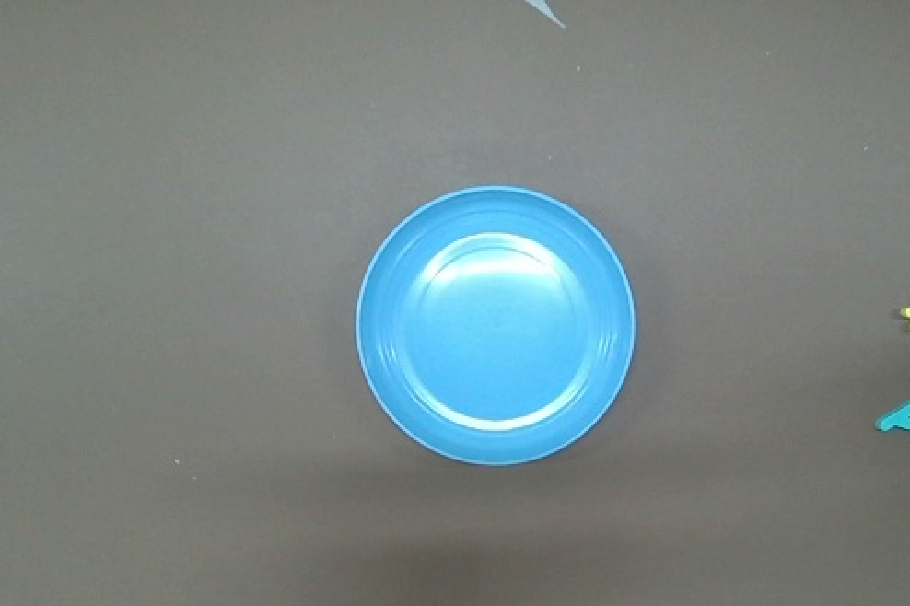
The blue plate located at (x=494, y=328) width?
About 19.9 centimetres
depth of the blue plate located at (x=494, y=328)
About 52.3 centimetres
